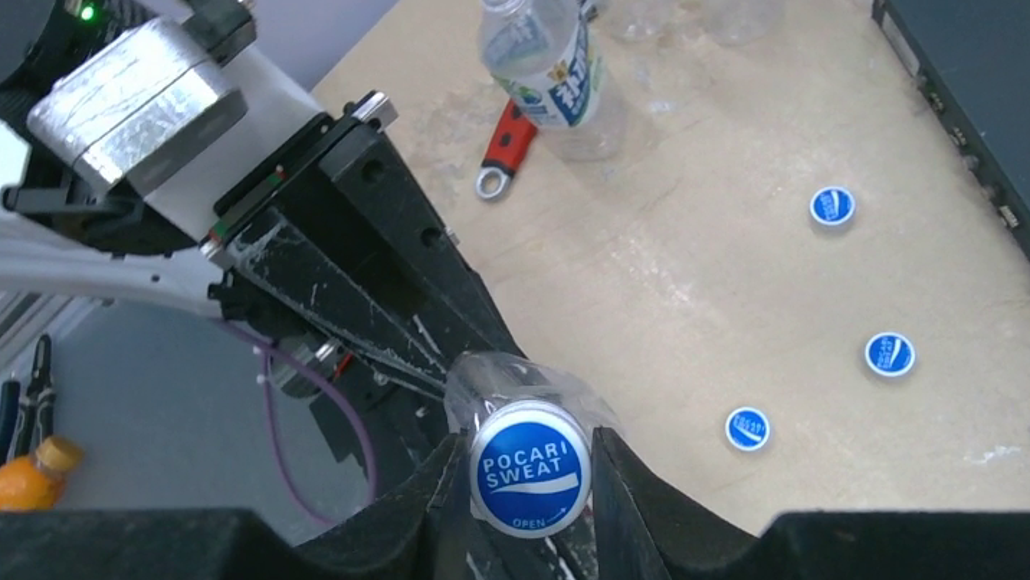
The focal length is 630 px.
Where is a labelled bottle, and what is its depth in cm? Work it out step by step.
Location: (541, 58)
Opposite edges: (499, 83), (592, 40)
Apparent span = sqrt((592 - 499)**2 + (83 - 40)**2) = 102 px
Actual span ~ 7.1 cm
Distance from the camera = focal length * actual span / apparent span = 630 * 7.1 / 102 = 43.9 cm
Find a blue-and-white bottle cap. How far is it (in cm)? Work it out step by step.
Location: (528, 471)
Opposite edges: (530, 400), (530, 537)
Apparent span = 537 - 400 = 137 px
Actual span ~ 3.2 cm
Distance from the camera = focal length * actual span / apparent span = 630 * 3.2 / 137 = 14.7 cm
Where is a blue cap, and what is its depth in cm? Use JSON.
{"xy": [748, 429], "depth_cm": 42.4}
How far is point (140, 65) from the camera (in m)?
0.149
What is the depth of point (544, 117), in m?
0.462
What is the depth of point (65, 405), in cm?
72.4
